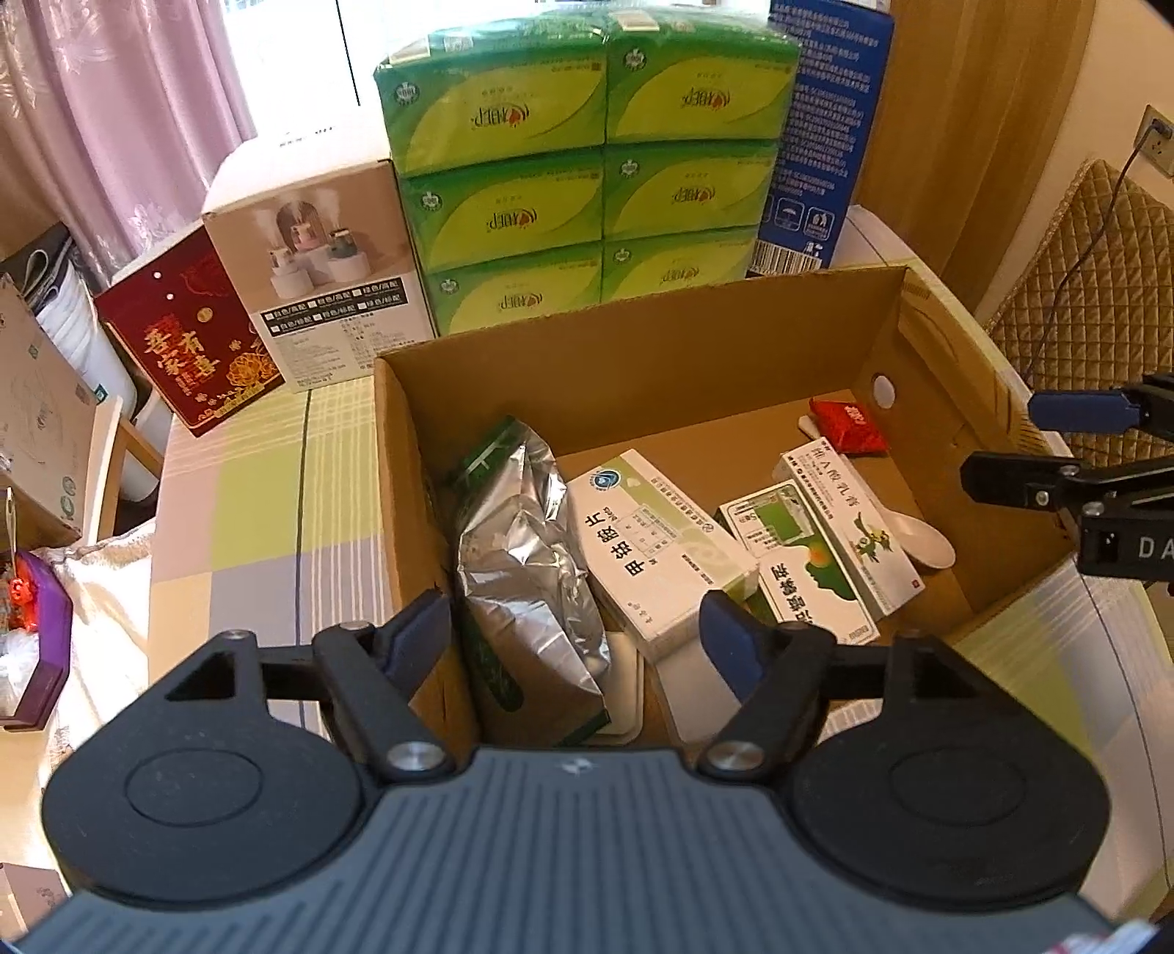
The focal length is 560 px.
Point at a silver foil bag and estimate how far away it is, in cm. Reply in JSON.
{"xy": [532, 627], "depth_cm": 23.9}
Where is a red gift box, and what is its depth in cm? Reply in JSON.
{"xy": [177, 312], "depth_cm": 26.0}
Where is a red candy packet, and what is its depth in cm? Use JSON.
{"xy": [845, 425], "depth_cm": 33.8}
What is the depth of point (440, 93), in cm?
20.4
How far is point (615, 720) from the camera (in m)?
0.255
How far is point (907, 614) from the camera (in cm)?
29.3
